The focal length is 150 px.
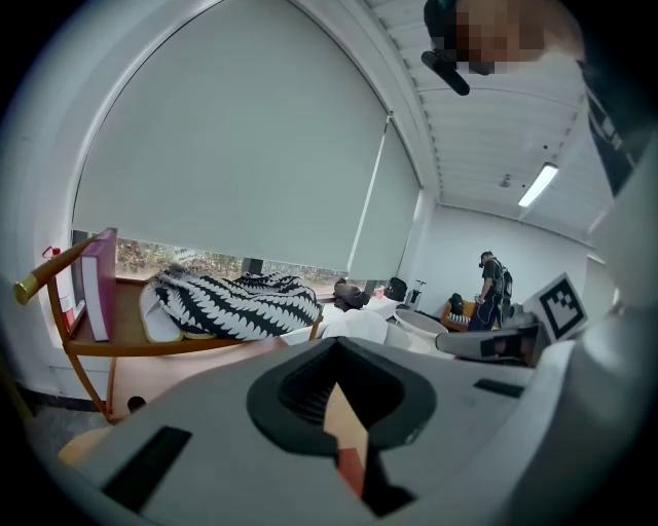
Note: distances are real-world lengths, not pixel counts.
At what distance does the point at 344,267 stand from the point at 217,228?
3.421ft

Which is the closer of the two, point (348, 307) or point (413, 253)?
point (348, 307)

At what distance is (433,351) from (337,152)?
2434 millimetres

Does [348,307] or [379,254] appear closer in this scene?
[348,307]

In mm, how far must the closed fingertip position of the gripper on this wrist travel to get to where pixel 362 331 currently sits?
1157

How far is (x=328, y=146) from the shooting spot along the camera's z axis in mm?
899

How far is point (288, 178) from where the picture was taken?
0.779 metres

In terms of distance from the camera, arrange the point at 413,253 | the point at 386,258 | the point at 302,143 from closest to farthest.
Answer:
the point at 302,143 → the point at 386,258 → the point at 413,253

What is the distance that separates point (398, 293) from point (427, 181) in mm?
2149

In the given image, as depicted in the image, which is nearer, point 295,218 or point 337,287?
point 295,218

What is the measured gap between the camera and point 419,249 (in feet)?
8.934

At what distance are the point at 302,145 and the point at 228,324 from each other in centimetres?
95.3

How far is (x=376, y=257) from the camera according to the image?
6.092 feet

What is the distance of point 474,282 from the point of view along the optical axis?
2.609 metres

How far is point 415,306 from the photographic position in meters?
2.987

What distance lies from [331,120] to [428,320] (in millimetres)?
2175

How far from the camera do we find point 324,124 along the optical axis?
81.9 centimetres

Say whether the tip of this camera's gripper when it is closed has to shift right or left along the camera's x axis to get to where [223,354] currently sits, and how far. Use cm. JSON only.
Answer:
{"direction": "left", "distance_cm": 41.6}

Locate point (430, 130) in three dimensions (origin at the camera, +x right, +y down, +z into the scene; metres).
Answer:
(1.384, -1.841, 1.558)

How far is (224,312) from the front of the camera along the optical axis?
10.65 inches

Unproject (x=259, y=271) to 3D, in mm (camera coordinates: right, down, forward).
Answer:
(-412, 55, 845)

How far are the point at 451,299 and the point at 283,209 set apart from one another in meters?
3.449

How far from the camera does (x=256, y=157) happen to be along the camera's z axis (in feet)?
2.046

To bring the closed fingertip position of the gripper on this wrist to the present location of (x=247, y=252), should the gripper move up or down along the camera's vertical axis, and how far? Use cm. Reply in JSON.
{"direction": "up", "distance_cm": 10.4}

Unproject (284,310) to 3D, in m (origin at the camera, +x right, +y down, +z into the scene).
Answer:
(-0.110, 0.115, 0.348)

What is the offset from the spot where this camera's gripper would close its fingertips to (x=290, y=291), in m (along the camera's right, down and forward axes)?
(-0.132, 0.036, 0.351)

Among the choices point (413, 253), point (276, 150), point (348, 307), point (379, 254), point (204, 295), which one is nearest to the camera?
point (204, 295)
